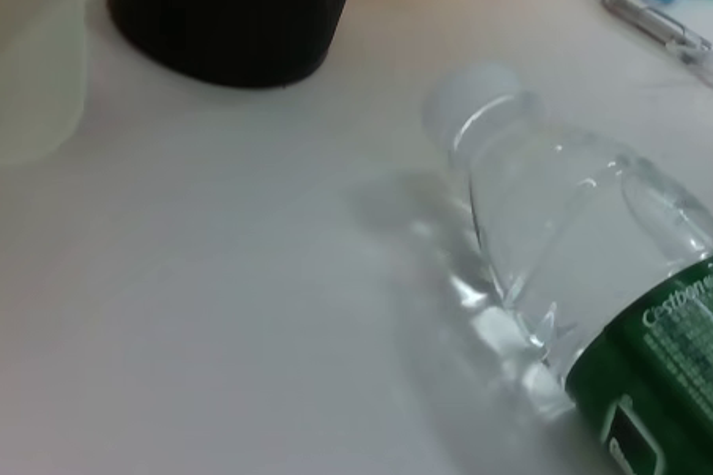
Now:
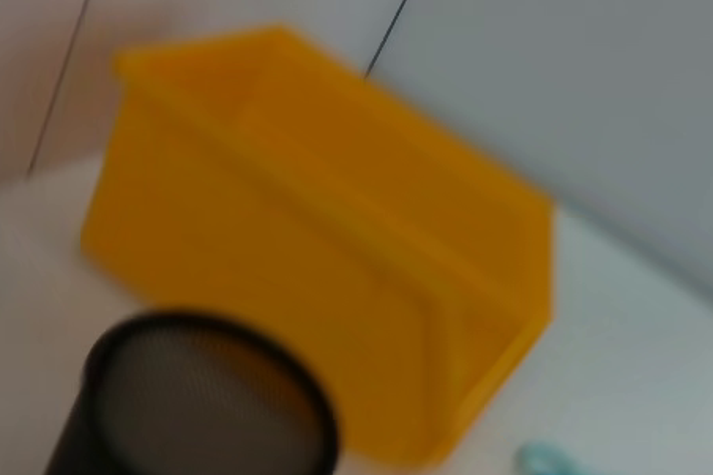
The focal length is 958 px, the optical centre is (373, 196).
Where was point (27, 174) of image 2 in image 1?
out of view
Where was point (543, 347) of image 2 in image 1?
out of view
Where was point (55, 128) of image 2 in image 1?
out of view
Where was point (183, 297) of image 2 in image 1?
out of view
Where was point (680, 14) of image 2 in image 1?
out of view
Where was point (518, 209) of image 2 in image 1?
out of view
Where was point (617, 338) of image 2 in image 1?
out of view
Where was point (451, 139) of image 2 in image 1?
out of view
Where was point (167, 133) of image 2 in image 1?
out of view
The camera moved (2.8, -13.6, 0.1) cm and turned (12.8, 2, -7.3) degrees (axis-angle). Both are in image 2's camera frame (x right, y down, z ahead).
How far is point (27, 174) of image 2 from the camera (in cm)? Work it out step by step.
In image 1: out of view, so can't triangulate
Depth ~ 51.7 cm
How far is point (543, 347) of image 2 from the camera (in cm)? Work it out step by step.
In image 1: out of view, so can't triangulate
Depth ~ 60.5 cm
